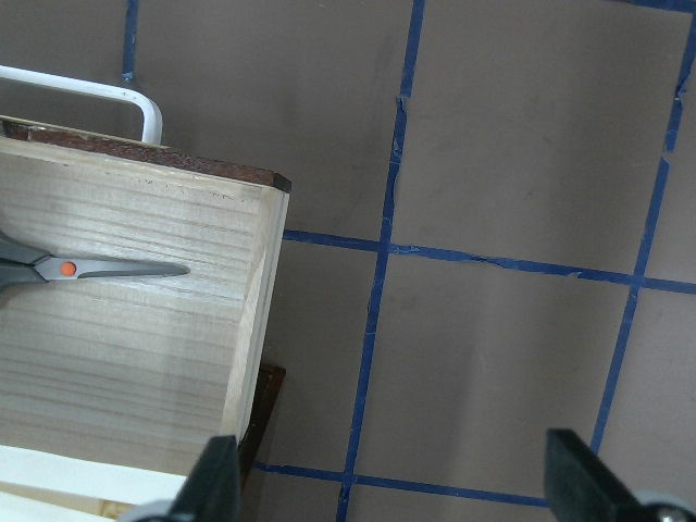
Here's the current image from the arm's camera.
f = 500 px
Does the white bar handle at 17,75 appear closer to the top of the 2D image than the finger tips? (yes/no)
Yes.
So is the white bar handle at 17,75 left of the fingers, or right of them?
My answer: left.
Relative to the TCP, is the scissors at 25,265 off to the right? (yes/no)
no
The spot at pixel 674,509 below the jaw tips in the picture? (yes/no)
Yes.
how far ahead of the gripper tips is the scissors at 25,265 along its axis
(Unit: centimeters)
About 19.0cm along the axis.
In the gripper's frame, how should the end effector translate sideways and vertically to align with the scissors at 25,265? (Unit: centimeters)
It's 23.6cm to the left and 3.8cm up in the gripper's frame.
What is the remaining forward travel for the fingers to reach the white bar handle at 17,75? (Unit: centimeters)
Approximately 16.7cm.
